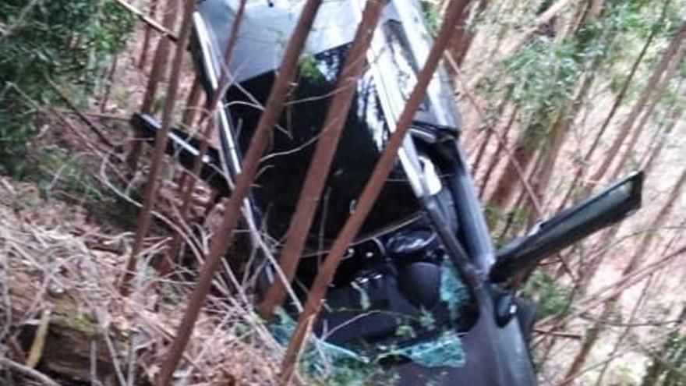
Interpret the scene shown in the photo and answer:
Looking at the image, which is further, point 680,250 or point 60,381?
point 680,250

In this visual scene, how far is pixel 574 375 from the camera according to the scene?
18.9 ft

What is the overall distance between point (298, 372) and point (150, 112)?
2.95 meters

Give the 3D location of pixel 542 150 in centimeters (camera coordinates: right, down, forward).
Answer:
(145, -31, 750)

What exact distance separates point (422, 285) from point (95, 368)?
167cm

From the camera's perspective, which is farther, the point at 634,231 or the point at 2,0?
the point at 634,231

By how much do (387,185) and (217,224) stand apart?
0.86 metres

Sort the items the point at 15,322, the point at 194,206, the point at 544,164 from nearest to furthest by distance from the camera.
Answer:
the point at 15,322 → the point at 194,206 → the point at 544,164

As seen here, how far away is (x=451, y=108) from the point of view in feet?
17.6

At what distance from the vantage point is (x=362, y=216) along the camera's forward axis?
3541 millimetres

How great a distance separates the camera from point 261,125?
3.11m

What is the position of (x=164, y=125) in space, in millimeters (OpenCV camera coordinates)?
(-664, -250, 3854)

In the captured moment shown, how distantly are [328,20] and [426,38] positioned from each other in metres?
0.78

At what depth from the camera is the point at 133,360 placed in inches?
136

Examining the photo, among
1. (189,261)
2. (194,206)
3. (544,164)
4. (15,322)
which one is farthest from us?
(544,164)

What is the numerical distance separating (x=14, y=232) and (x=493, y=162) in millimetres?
4833

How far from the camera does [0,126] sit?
520 centimetres

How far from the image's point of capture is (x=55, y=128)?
583cm

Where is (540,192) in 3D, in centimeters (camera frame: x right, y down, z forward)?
(142, -1, 740)

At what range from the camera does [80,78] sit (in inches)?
223

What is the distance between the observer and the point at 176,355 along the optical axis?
3.20m

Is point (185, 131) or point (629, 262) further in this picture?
point (629, 262)

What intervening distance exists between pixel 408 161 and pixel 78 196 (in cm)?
183
